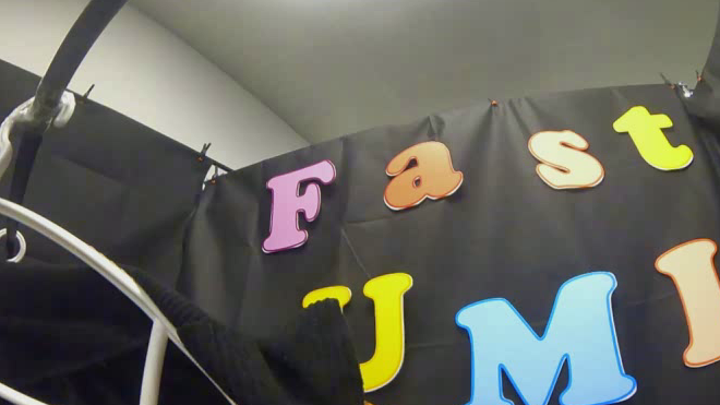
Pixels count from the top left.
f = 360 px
depth from camera for the surface at (318,250)
970 mm
From this vantage point, how far off is the surface at (231,25)?
2118 mm
how far away is the surface at (403,225) from the camera in this shot
902 mm
Let me know the depth of the surface at (287,176).
1242 mm
Find the distance between the surface at (255,98) and the camera.
2851 mm
For the log: distance between the surface at (255,98) and the surface at (363,228)?
2388 mm
From where this photo was taken, how far away is the surface at (594,169)?
750 mm
How far does the surface at (363,228) lie from the point of view of this shot?
950 mm
